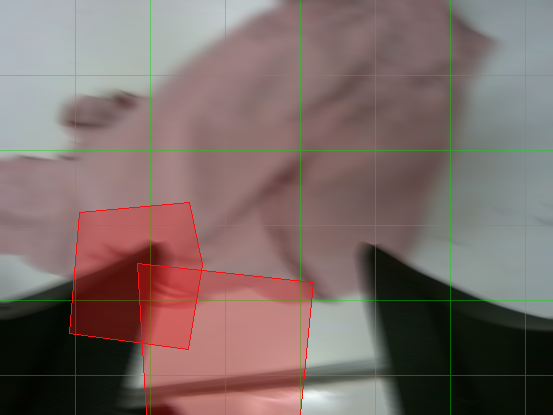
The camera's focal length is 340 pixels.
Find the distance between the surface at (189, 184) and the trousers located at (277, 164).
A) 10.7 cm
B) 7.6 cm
B) 7.6 cm
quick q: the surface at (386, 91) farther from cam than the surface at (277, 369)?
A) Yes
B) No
B) No
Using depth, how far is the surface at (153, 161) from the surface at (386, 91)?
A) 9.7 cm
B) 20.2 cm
B) 20.2 cm
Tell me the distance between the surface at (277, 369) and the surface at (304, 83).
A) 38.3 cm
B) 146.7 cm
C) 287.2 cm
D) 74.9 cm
A) 38.3 cm
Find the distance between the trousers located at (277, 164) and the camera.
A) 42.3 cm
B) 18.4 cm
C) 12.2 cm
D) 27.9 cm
D) 27.9 cm
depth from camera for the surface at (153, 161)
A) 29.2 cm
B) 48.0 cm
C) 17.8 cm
A) 29.2 cm
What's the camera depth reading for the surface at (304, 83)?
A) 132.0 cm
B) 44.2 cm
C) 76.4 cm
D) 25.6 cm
D) 25.6 cm
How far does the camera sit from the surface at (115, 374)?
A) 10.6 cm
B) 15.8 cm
A) 10.6 cm
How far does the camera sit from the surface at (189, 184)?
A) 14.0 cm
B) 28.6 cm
B) 28.6 cm
